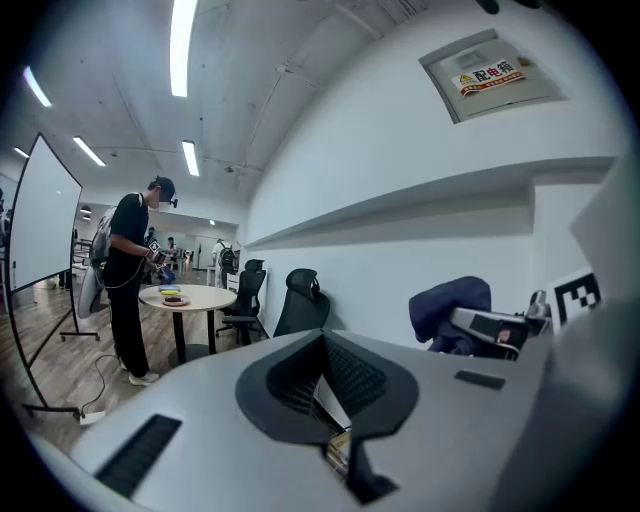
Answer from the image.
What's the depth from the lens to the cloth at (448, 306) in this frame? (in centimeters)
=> Roughly 16.6 cm from the viewpoint.
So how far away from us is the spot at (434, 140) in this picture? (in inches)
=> 15.5 in or so.
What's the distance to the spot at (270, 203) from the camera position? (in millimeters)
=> Looks like 2030 mm.
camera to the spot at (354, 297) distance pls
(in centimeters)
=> Its depth is about 85.7 cm.
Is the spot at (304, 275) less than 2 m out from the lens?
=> Yes.
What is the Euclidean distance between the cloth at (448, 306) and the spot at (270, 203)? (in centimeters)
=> Roughly 221.9 cm in a straight line.
